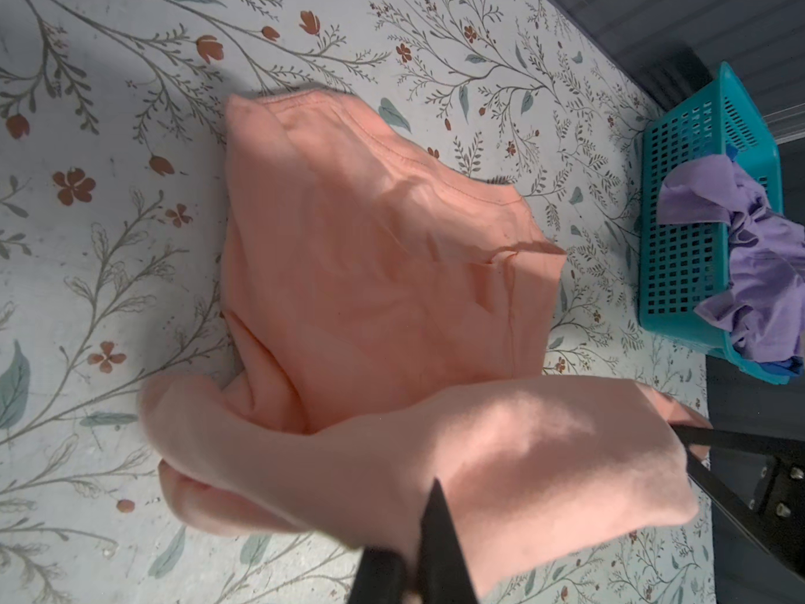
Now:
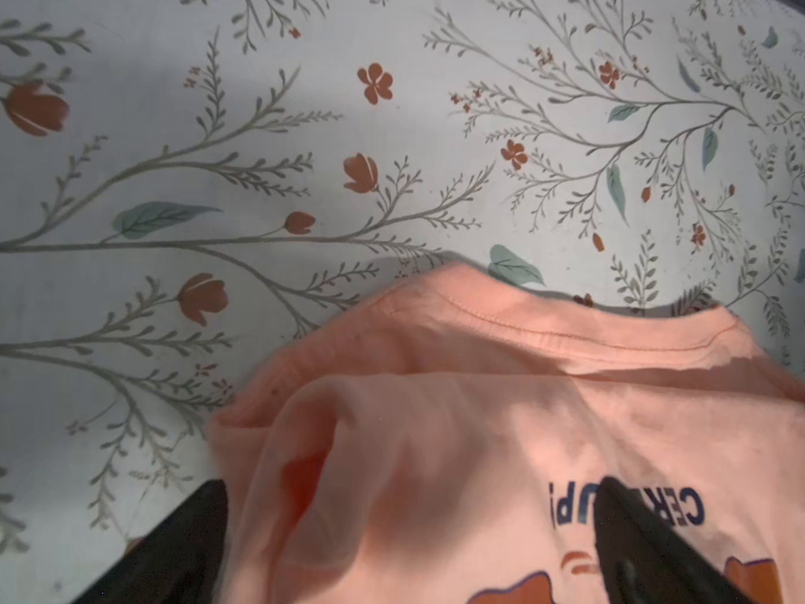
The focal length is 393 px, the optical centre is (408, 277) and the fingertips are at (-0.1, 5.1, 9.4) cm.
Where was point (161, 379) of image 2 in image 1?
[181, 81]
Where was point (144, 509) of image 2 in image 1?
[163, 143]
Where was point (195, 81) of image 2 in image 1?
out of view
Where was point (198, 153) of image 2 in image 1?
out of view
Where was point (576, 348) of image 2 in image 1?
[420, 170]
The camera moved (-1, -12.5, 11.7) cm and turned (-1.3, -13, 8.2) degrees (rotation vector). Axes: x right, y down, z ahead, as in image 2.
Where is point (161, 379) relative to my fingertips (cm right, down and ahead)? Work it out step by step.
In image 1: (181, 81)
Lens distortion: small, but non-square pixels can throw off triangulation
Estimated depth ≈ 12.8 cm
Right of the camera ≈ -8.1 cm
Down from the camera ≈ 3.1 cm
Offset = (right, down, depth) − fingertips = (-8.1, 3.1, 12.8) − (-0.1, 5.1, 9.4) = (-8.0, -2.0, 3.4) cm
If I closed now, would that point be between the fingertips? no
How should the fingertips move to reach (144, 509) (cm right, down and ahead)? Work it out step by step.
In image 1: (163, 143)
Lens distortion: small, but non-square pixels can throw off triangulation
Estimated depth ≈ 12.2 cm
Right of the camera ≈ -8.2 cm
Down from the camera ≈ 6.7 cm
Offset = (right, down, depth) − fingertips = (-8.2, 6.7, 12.2) − (-0.1, 5.1, 9.4) = (-8.1, 1.6, 2.8) cm
If I closed now, would that point be between the fingertips? no
